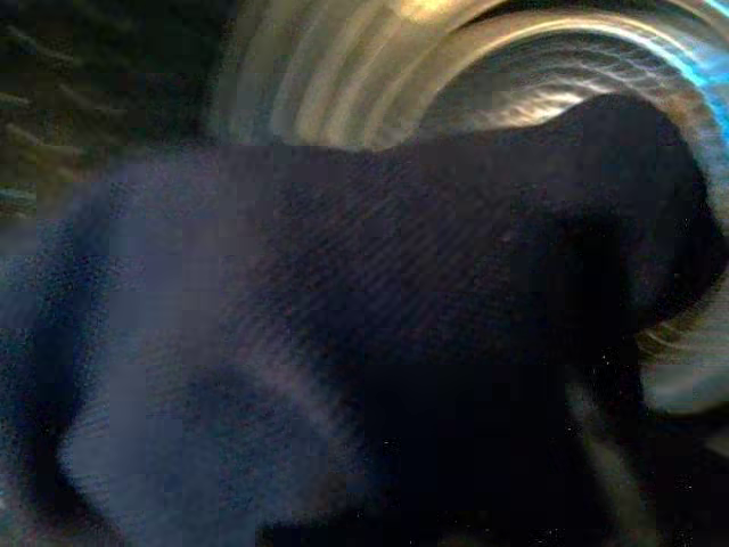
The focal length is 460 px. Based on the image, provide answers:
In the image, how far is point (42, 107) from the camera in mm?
338

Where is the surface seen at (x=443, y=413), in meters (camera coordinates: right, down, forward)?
(0.012, 0.023, 0.072)

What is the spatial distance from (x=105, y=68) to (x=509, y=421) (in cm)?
40.5

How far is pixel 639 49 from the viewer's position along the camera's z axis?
0.364m

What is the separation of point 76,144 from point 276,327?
0.367 metres

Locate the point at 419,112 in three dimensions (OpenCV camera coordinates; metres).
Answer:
(0.052, -0.147, 0.435)

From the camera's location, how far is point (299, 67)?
1.481ft

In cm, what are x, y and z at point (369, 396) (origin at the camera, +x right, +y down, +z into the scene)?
(0.1, 1.9, 7.0)

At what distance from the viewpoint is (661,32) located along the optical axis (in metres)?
0.366

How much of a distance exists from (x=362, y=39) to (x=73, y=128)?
0.886 feet

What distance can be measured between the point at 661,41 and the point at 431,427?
41.7cm

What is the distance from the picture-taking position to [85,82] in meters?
0.350

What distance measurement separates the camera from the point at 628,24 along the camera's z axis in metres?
0.370

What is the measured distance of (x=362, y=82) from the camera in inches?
18.12

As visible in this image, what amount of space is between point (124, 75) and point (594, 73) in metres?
0.384

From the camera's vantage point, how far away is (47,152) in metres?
0.342

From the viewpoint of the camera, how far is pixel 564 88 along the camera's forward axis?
39.3 centimetres
